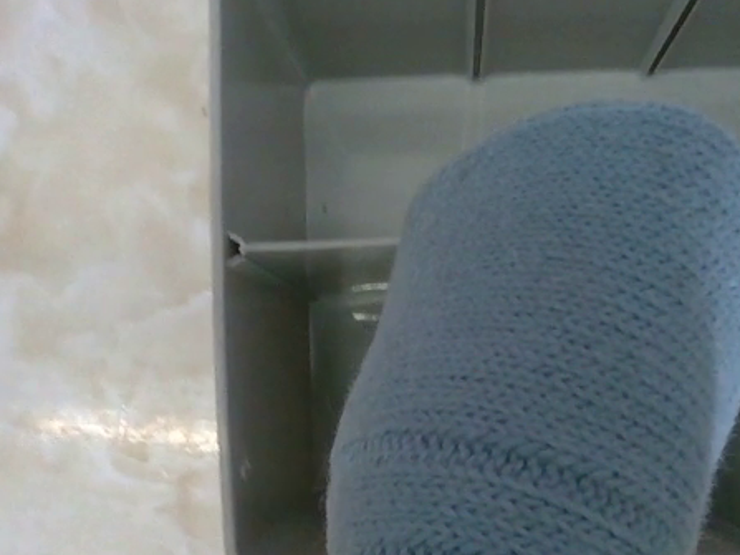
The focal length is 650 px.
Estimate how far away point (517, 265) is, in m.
0.066
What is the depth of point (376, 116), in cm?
22.8
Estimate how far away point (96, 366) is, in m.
0.227
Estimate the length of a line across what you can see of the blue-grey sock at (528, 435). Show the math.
Physical size ≈ 3.9 cm
Edges: (358, 379), (707, 495)
Size in pixels = √((707 − 358)² + (495 − 379)²) = 368 px
